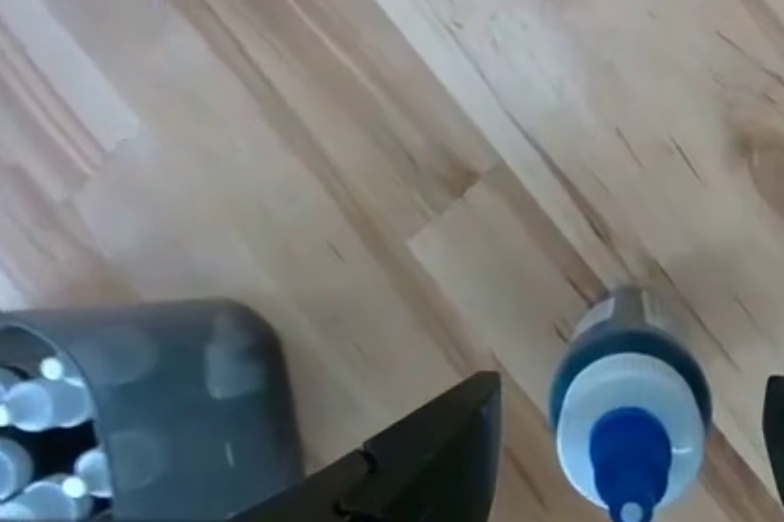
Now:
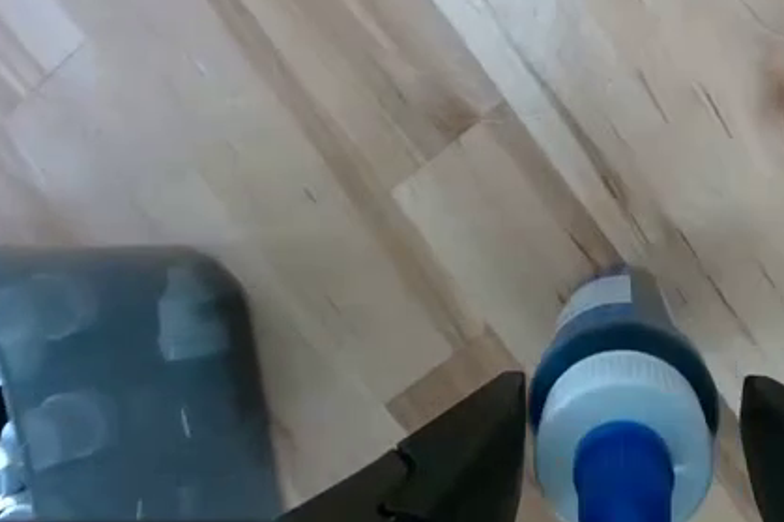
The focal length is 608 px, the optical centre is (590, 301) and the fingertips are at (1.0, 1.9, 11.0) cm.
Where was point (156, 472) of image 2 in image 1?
[205, 498]
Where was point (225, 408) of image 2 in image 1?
[263, 440]
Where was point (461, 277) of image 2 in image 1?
[468, 315]
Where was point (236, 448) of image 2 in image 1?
[273, 475]
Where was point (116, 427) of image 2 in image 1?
[171, 459]
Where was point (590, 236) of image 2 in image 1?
[581, 275]
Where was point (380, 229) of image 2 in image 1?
[396, 275]
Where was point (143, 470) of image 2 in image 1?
[193, 497]
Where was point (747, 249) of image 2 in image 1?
[721, 278]
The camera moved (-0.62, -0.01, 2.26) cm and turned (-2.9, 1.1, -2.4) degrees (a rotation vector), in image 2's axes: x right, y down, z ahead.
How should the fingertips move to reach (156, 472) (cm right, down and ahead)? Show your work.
In image 1: (205, 498)
Lens distortion: small
Without the rotation = (205, 498) rotated by (2.9, -1.1, 2.4) degrees = (187, 450)
Parallax in x = 187 - 156 = 31 px
Pixels from centre = 187 - 590 = -403 px
Depth = (focal length × move right - pixels from centre × move ahead) / parallax = (608 × (-0.62) - (-403) × 2.26) / 31 = (-376.96 - (-910.78)) / 31 = 533.82 / 31 = 17.2 cm
Right of the camera ≈ -12.5 cm
Down from the camera ≈ 4.9 cm
Offset = (right, down, depth) - fingertips = (-12.5, 4.9, 17.2) - (1.0, 1.9, 11.0) = (-13.5, 3.0, 6.2) cm
Between the fingers? no
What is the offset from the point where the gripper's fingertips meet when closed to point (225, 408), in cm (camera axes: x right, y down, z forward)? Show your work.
In image 1: (263, 440)
Lens distortion: small
Without the rotation = (263, 440) rotated by (2.9, -1.1, 2.4) degrees = (246, 395)
Parallax in x = 246 - 225 = 21 px
Pixels from centre = 246 - 590 = -344 px
Depth = (focal length × move right - pixels from centre × move ahead) / parallax = (608 × (-0.62) - (-344) × 2.26) / 21 = (-376.96 - (-777.44)) / 21 = 400.48 / 21 = 19.1 cm
Right of the camera = (x - centre x) × depth / focal length = (225 - 590) × 19.1 / 608 = -11.5 cm
Down from the camera = (y - centre y) × depth / focal length = (408 - 301) × 19.1 / 608 = 3.4 cm
Offset = (right, down, depth) - fingertips = (-11.5, 3.4, 19.1) - (1.0, 1.9, 11.0) = (-12.5, 1.5, 8.1) cm
Between the fingers? no
